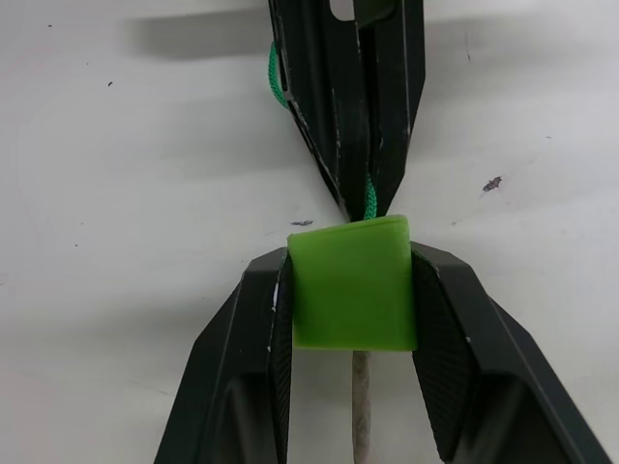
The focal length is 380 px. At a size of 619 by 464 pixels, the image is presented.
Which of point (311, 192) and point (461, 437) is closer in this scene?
point (461, 437)

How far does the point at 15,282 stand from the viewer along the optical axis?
0.341 ft

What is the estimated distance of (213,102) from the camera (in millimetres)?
114

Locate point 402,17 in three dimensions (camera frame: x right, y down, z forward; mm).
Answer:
(22, -49, 87)

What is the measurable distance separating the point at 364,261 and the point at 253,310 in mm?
28

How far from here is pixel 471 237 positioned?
109 millimetres

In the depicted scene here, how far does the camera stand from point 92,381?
0.325 feet

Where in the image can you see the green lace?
(370,198)

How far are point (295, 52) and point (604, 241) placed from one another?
0.11 metres

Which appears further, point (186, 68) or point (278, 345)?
point (186, 68)

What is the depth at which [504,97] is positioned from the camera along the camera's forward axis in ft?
0.39

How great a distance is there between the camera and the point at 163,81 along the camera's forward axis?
0.375ft

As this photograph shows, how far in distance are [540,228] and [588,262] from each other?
1.7cm

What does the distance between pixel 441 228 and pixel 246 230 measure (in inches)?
2.21

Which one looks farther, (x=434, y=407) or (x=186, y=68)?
(x=186, y=68)

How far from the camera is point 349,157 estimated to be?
91 mm

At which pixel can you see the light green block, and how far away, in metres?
(353, 280), 0.085 metres

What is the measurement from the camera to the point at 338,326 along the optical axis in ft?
0.28

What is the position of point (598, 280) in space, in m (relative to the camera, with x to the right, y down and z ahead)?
(0.085, 0.015, 0.110)
